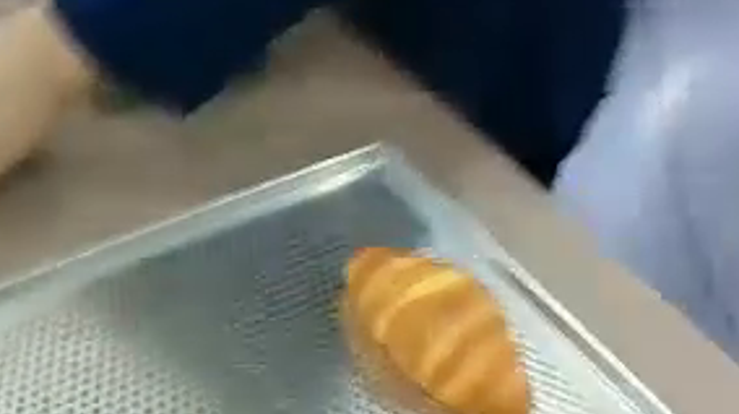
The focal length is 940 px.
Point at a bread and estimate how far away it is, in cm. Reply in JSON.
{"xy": [438, 324], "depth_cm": 50.6}
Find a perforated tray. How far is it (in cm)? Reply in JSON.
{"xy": [160, 394], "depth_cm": 50.5}
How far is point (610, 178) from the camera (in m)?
2.138
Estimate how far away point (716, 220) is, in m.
2.083
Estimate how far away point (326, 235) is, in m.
0.606
